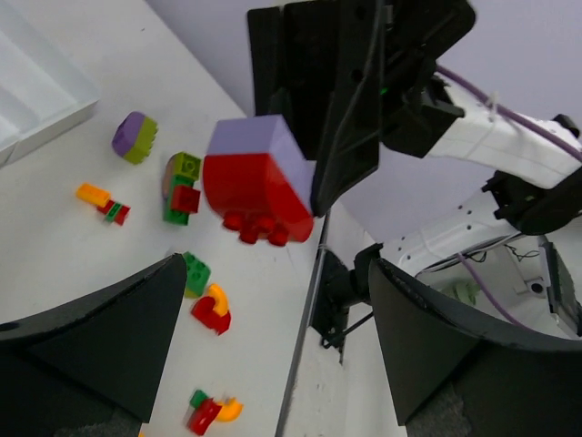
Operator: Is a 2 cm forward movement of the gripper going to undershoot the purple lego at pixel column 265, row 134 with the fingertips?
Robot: Yes
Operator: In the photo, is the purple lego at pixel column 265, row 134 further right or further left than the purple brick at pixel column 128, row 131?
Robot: right
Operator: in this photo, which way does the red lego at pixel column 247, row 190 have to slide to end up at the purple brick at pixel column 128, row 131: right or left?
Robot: left
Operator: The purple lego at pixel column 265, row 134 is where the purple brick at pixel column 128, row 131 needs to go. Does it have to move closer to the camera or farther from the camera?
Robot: closer
